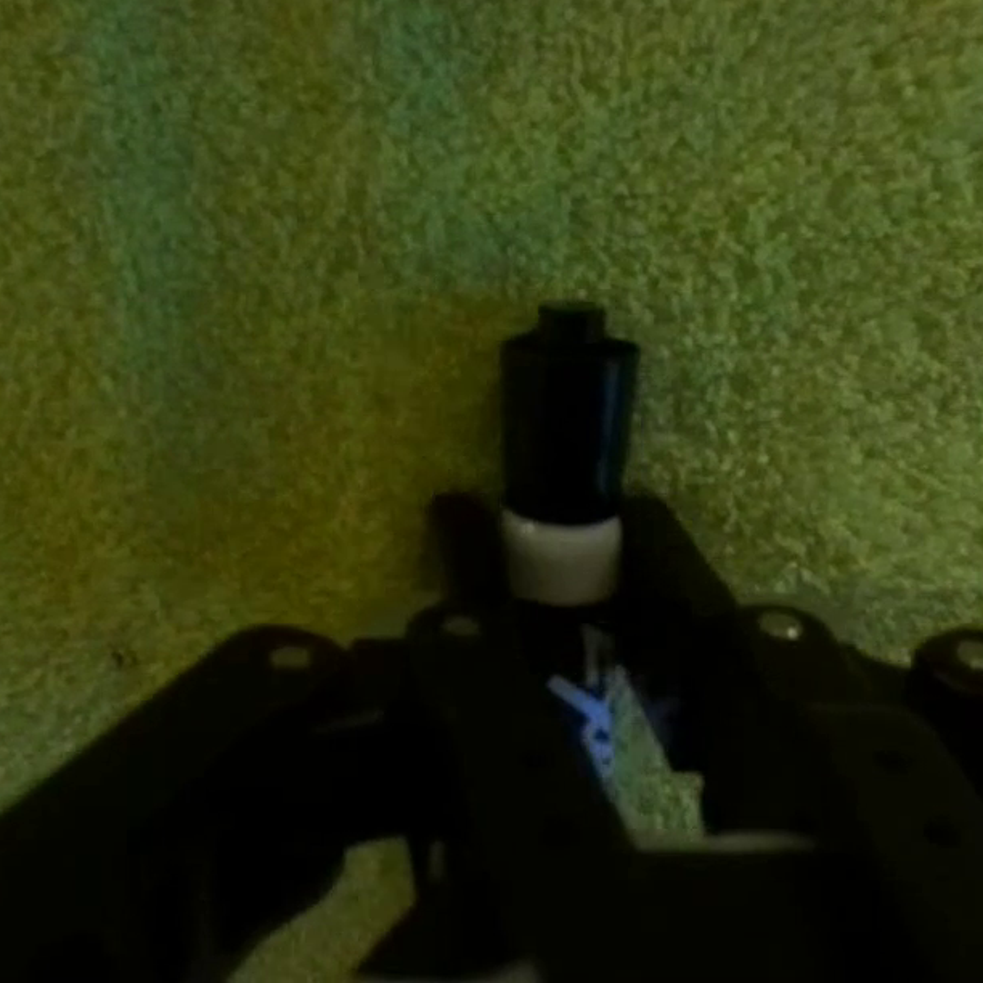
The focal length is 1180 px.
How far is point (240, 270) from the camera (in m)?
0.16
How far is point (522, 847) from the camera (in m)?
0.09
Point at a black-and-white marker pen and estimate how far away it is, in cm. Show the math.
Location: (571, 367)
Opposite edges: (502, 534), (620, 541)
Size in the image = sqrt((620 - 502)**2 + (541 - 534)**2) = 118 px
Real size ~ 1.6 cm
Distance = focal length * real size / size in the image = 1180 * 1.6 / 118 = 16.0 cm
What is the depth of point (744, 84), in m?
0.15
